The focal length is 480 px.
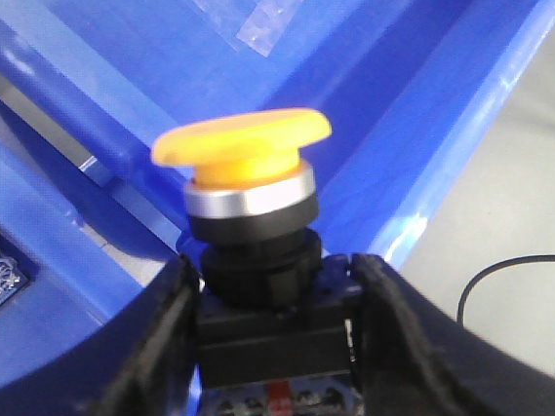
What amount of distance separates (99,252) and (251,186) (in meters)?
0.086

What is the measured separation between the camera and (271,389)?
4.35 inches

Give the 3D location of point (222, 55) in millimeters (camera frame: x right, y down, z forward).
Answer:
(-44, -125, 386)

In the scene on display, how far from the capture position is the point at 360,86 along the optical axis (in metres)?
0.423

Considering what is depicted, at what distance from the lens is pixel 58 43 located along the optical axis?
0.177 meters

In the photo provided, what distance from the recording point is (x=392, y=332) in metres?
0.092

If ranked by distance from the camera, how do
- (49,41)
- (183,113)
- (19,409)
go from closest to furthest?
(19,409), (49,41), (183,113)

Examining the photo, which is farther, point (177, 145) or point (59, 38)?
point (59, 38)

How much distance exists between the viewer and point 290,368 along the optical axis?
0.110 metres

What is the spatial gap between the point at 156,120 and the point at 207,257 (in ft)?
0.287

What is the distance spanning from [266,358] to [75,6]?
1.110 feet

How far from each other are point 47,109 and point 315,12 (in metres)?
0.299

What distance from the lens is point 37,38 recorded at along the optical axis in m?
0.175

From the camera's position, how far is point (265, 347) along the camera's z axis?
0.109 meters

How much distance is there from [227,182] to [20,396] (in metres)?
0.055

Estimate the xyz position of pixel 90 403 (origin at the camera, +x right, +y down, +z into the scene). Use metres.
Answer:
(-0.024, 0.025, 0.063)

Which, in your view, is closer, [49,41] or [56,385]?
[56,385]

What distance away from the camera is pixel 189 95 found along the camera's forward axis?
0.368m

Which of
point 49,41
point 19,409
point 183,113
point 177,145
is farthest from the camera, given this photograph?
point 183,113

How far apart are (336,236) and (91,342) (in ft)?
0.594

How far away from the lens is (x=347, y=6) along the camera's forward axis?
17.34 inches

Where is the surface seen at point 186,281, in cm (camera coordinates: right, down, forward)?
(-2.1, 1.7, 11.2)

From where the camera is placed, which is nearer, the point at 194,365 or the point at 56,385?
the point at 56,385
